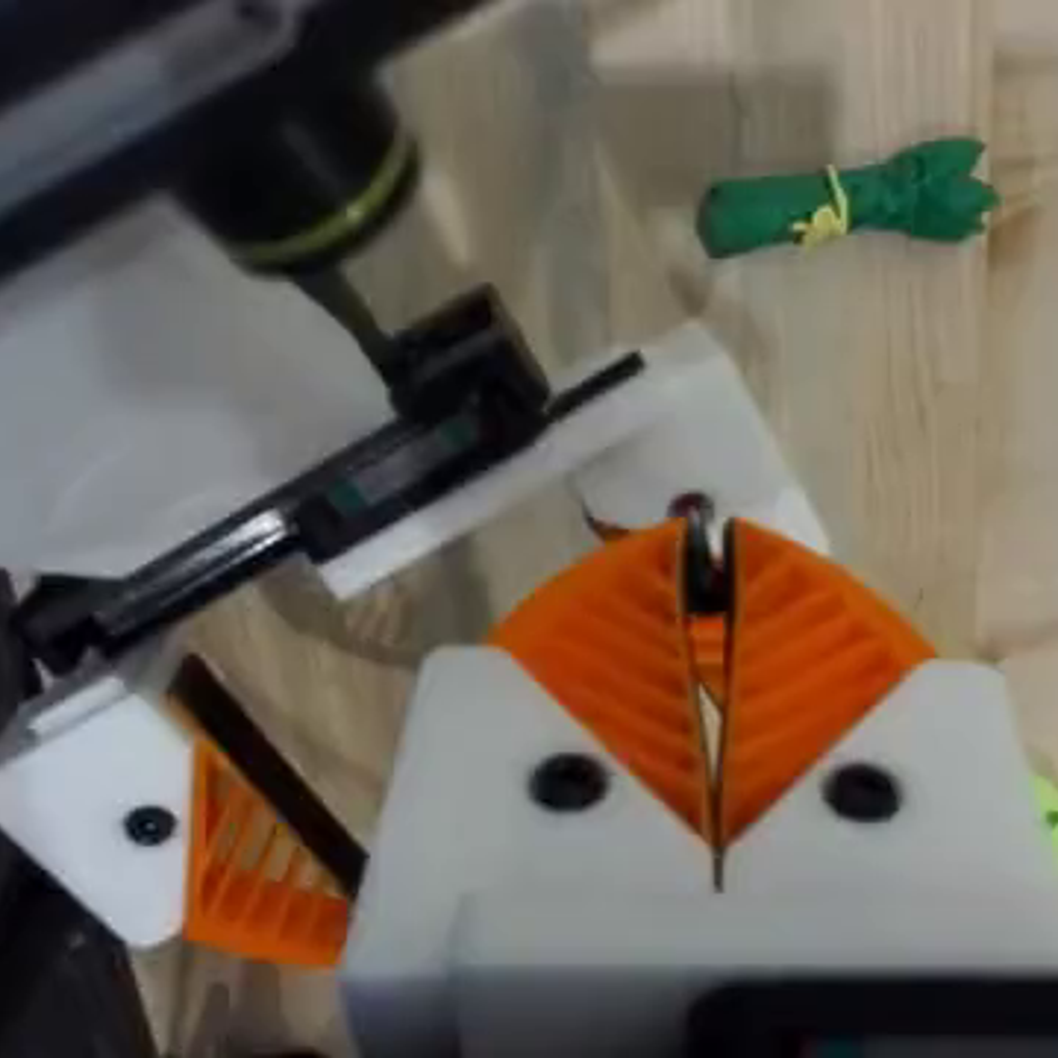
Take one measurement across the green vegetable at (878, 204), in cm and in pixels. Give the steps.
True span ≈ 10.0 cm
Endpoints: (696, 239), (988, 184)
Span in the image = sqrt((988 - 696)^2 + (239 - 184)^2) = 297 px
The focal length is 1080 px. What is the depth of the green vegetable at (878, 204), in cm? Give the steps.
Depth = focal length * true span / span in the image = 1080 * 10.0 / 297 = 36.4 cm
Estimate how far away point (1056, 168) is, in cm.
38.5
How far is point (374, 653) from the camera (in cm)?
41.1
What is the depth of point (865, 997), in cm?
9.3
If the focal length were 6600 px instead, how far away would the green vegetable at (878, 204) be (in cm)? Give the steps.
Depth = focal length * true span / span in the image = 6600 * 10.0 / 297 = 222.2 cm
